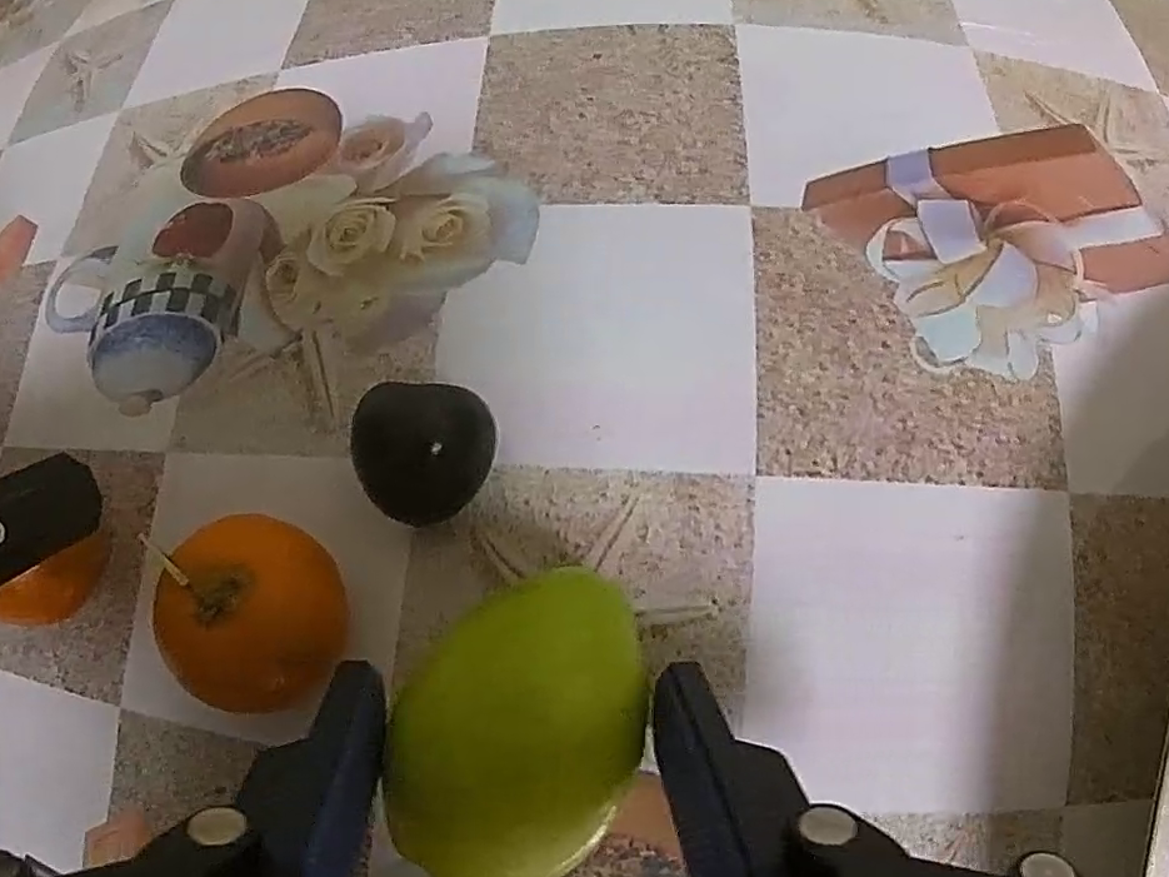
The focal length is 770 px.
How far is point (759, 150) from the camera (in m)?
0.16
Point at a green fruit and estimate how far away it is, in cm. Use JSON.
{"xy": [515, 728], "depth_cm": 10.1}
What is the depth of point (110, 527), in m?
0.17
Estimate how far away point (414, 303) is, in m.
0.16
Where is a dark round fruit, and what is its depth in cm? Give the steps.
Location: (420, 451)
Edge pixels: (350, 455), (495, 455)
Apparent span = 495 − 350 = 145 px
Physical span ≈ 2.6 cm
Depth = focal length × physical span / apparent span = 770 × 2.6 / 145 = 13.8 cm
